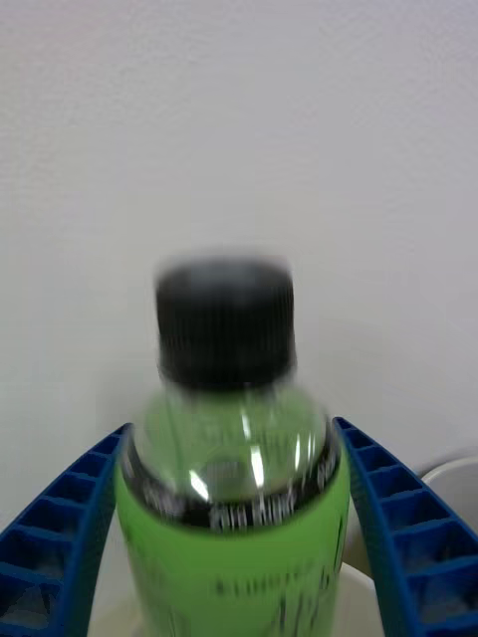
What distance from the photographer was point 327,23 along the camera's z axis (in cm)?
19.5

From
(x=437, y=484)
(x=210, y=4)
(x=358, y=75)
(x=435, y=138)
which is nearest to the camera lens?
(x=210, y=4)

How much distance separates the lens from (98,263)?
20.2 centimetres

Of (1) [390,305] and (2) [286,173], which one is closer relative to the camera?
(2) [286,173]

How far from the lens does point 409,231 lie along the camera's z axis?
242 mm

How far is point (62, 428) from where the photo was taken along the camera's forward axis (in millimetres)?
224

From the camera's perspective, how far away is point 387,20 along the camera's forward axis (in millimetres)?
202

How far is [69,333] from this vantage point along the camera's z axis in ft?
0.684

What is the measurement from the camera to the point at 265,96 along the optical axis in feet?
0.644

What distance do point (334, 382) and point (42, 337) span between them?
177mm

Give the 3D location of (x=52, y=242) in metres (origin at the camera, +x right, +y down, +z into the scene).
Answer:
(-0.092, -0.039, 0.193)

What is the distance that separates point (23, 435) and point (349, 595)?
9.40 inches

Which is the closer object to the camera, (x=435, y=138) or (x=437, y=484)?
(x=435, y=138)

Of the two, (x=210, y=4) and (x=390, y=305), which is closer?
(x=210, y=4)

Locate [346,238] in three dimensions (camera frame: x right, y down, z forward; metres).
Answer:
(0.063, -0.048, 0.228)

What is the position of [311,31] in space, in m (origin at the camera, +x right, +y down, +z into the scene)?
(0.037, -0.145, 0.194)

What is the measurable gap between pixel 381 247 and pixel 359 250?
16mm

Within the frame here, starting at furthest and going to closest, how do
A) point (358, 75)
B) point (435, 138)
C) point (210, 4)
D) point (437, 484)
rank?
point (437, 484) > point (435, 138) > point (358, 75) > point (210, 4)

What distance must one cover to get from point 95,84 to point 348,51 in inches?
5.06

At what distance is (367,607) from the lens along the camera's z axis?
0.258 metres

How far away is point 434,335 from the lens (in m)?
0.277

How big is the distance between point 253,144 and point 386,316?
0.135 metres
